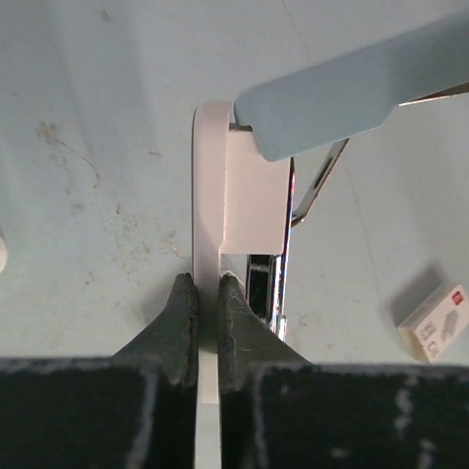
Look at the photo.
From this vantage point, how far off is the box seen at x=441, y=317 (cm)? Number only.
29.2
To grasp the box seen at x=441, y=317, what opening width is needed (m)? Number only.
0.033
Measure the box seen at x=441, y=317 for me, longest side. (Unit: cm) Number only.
5.8
